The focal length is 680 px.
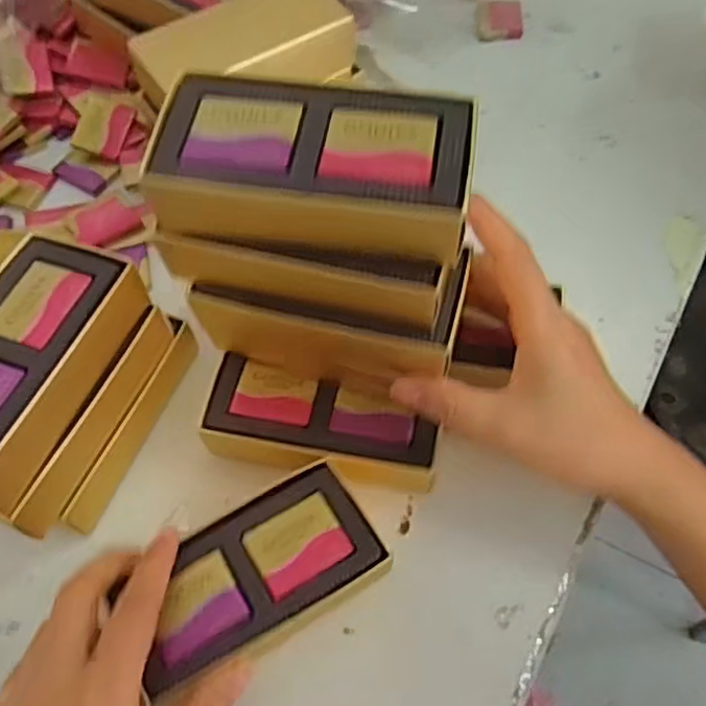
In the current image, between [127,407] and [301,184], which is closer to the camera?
[301,184]

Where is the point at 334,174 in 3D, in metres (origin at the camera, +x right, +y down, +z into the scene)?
(-0.006, -0.062, 0.237)

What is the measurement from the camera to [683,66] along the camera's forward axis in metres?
0.483

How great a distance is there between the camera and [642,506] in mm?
278

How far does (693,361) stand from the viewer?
61.8 centimetres

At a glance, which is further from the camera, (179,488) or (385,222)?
(179,488)

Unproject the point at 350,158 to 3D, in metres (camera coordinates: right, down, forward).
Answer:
(-0.001, -0.068, 0.239)

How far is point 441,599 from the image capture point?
31.6cm

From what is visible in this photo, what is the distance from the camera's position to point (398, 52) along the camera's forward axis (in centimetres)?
50.8

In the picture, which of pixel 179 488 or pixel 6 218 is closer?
pixel 179 488

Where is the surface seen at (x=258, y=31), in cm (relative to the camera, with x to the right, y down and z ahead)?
(-5.2, -17.7, 37.5)

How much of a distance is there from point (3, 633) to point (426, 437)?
0.217 m

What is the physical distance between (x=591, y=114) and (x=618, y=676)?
759mm

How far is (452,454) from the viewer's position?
34.5 centimetres

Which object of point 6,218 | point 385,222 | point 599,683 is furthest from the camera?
point 599,683

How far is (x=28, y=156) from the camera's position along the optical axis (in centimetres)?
46.3

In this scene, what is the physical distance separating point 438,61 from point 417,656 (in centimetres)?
40.3

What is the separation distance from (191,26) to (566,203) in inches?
9.67

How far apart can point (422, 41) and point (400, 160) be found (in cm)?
32.3

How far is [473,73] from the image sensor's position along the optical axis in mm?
491

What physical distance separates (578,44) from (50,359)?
0.429 m

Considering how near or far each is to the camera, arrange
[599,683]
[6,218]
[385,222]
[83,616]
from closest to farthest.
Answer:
[385,222], [83,616], [6,218], [599,683]

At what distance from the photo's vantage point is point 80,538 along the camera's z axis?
1.098ft
